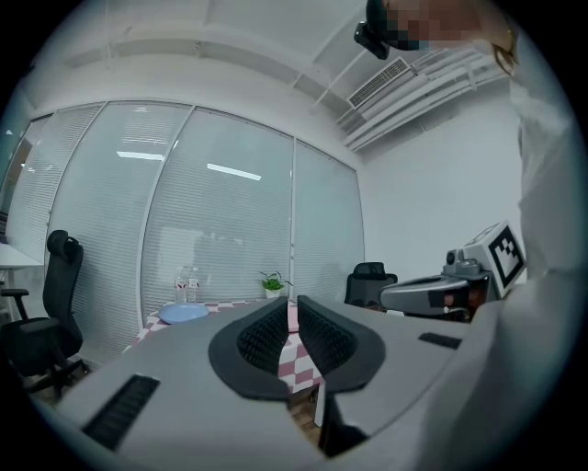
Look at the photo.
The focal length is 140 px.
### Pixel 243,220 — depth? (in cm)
It's 98.1 centimetres away.

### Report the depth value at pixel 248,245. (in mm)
976 millimetres, roughly.

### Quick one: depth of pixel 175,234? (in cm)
Roughly 73.0 centimetres.

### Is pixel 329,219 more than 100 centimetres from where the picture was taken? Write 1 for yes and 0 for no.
1

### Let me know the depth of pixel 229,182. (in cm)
Around 95.2 centimetres.

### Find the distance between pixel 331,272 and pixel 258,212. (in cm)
Roughly 90.3 centimetres in a straight line.

